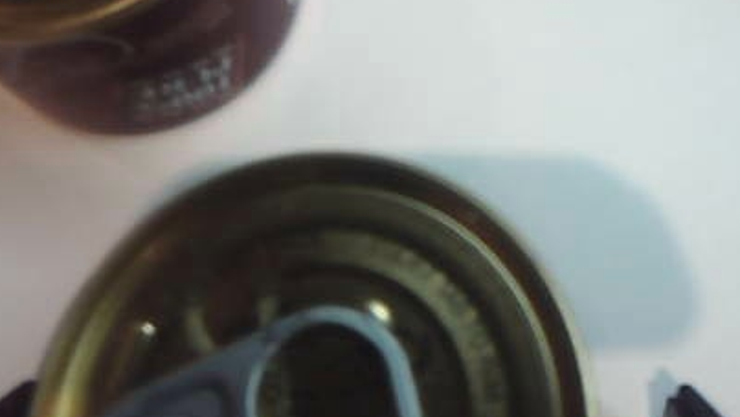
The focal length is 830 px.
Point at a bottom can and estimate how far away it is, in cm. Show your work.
Location: (320, 348)
Opposite edges: (52, 343), (577, 343)
Apparent size = 577 - 52 = 525 px
Physical size ~ 5.2 cm
Depth = focal length * physical size / apparent size = 830 * 5.2 / 525 = 8.2 cm
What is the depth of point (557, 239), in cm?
12.5
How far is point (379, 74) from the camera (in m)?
0.137
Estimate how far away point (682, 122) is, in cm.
13.2
